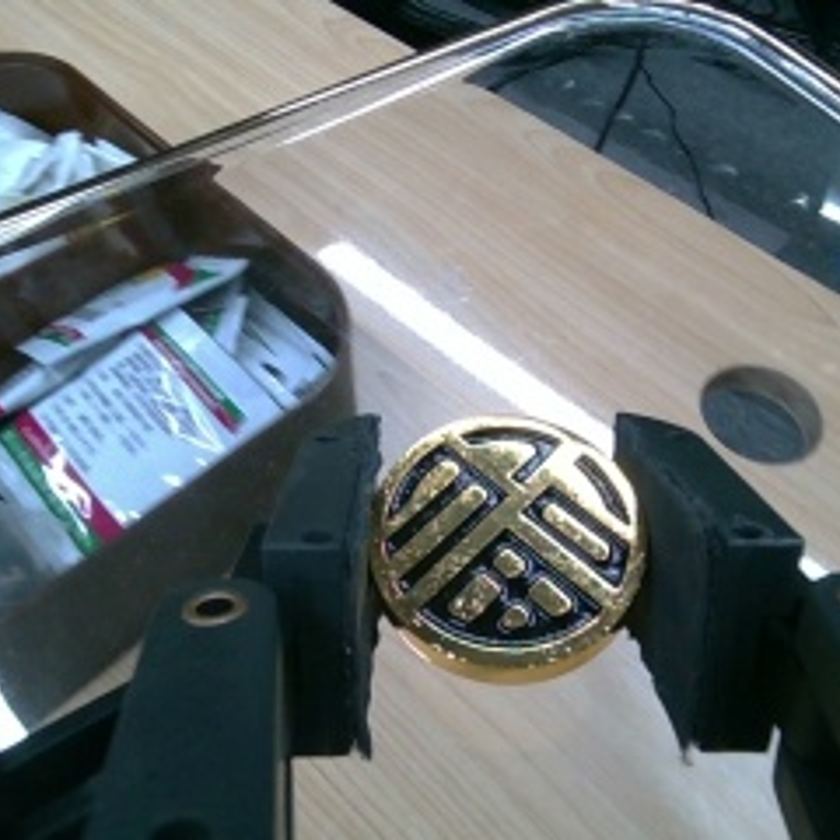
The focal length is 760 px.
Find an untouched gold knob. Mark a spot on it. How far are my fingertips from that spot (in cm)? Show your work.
Where the fingertips would meet: pixel (489, 464), depth ≈ 11.2 cm
Untouched gold knob: pixel (505, 551), depth ≈ 8.7 cm
Forward = object depth − fingertip depth = 8.7 − 11.2 = -2.5 cm
Right of the fingertips ≈ 0.0 cm
Down from the fingertips ≈ 0.8 cm
Total distance = √(forward² + right² + down²) = √((-2.5)² + 0.0² + 0.8²) = 2.6 cm
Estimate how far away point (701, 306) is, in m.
0.346
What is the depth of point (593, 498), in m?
0.089
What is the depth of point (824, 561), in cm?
27.6
